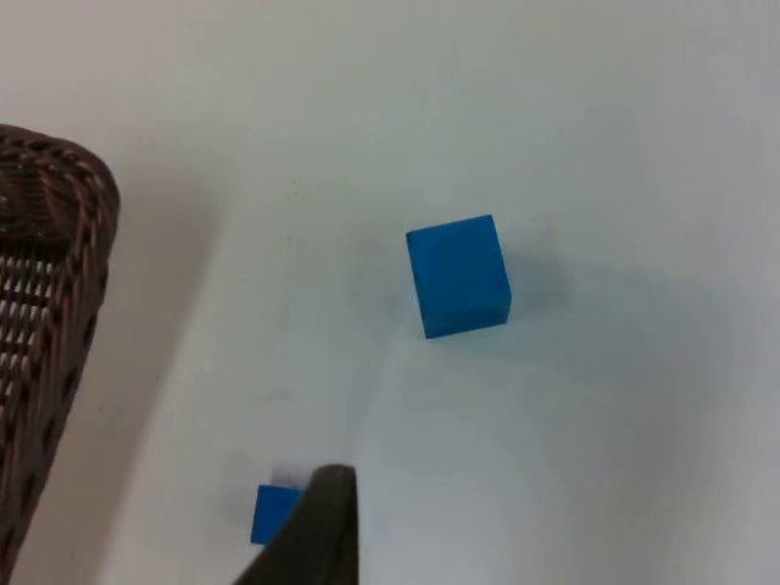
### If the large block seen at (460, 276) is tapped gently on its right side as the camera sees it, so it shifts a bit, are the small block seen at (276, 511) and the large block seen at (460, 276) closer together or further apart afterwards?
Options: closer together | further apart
closer together

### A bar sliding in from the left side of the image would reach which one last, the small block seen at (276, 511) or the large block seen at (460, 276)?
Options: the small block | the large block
the large block

